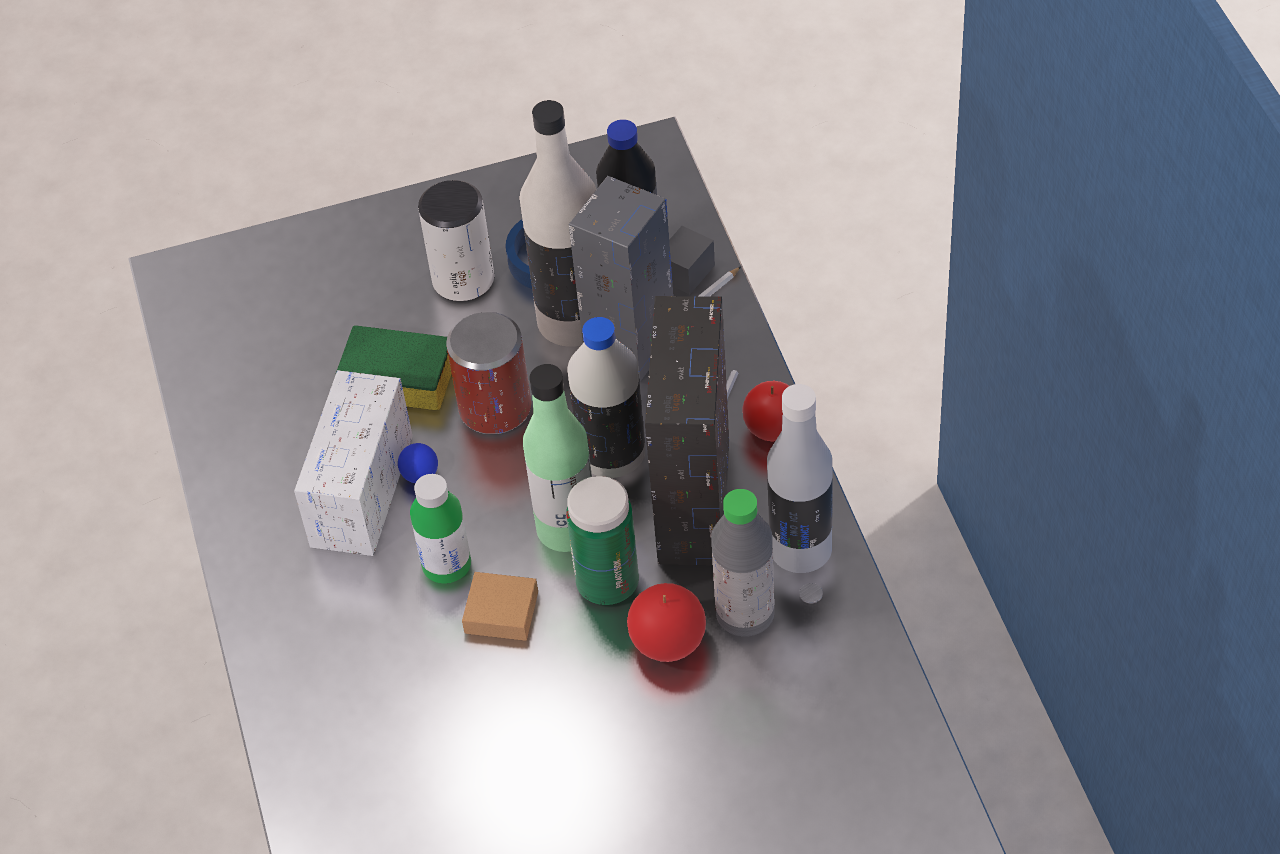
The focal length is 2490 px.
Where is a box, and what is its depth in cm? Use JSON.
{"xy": [353, 463], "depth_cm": 236.9}
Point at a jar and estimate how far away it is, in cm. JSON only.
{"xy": [602, 540], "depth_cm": 227.5}
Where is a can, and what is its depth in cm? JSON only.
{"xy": [456, 240], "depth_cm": 253.3}
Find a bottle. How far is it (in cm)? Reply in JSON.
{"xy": [607, 400], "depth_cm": 236.2}
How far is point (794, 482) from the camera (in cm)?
226.4
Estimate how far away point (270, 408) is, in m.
2.538
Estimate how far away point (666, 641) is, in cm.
227.6
